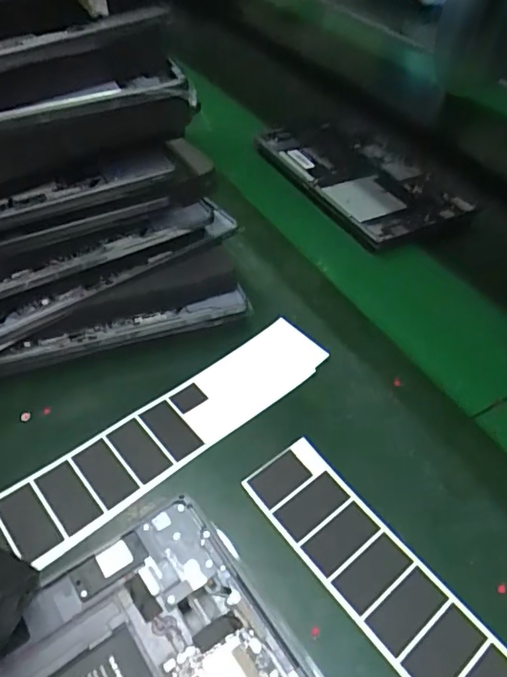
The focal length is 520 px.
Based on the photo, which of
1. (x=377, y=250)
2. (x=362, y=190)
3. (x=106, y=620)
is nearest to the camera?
(x=106, y=620)

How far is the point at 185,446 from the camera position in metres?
0.370

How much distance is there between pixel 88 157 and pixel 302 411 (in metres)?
0.229

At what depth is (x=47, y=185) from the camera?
335mm

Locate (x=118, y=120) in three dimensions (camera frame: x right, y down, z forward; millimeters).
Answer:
(-83, -134, 319)

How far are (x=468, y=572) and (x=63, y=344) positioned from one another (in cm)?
32.0

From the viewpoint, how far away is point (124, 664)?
0.848 ft

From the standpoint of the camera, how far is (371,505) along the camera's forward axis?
34.8 centimetres

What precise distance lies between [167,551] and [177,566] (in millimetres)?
10

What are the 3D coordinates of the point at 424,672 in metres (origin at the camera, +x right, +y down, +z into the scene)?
(0.093, 0.182, 0.283)

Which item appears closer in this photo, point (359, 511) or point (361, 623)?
point (361, 623)

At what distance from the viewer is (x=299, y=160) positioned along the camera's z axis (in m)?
0.666

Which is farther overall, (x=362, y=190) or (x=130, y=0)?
(x=362, y=190)

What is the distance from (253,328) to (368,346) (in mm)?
98

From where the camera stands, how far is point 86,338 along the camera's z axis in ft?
1.314

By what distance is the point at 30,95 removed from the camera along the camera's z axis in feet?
0.972

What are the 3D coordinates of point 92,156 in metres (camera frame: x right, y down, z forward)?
(-0.103, -0.116, 0.331)

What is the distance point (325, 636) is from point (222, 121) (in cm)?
63.3

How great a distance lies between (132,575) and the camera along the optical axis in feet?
0.938

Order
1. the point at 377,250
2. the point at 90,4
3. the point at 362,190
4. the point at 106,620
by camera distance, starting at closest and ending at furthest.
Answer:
the point at 106,620 → the point at 90,4 → the point at 377,250 → the point at 362,190

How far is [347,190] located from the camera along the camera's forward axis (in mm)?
618

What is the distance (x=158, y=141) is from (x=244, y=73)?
2.726 ft

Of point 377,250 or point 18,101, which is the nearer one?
point 18,101
